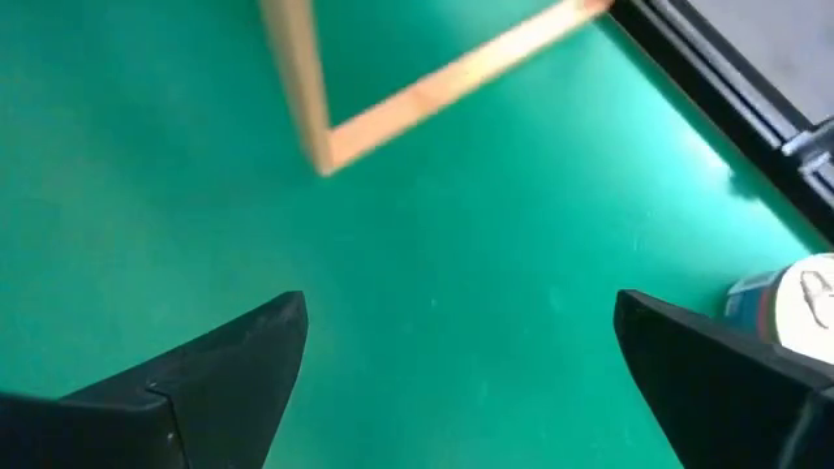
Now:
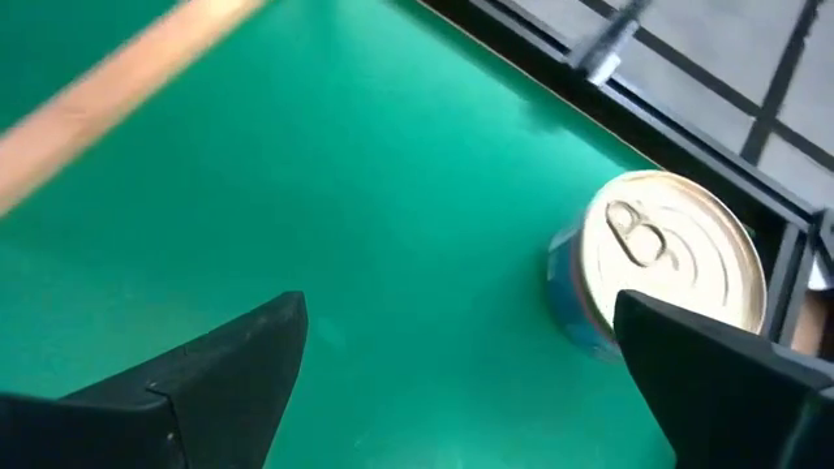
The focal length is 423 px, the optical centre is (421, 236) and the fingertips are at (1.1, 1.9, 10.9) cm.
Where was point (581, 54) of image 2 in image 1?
[796, 147]
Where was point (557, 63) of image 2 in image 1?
[771, 148]
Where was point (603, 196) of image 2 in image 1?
[799, 265]
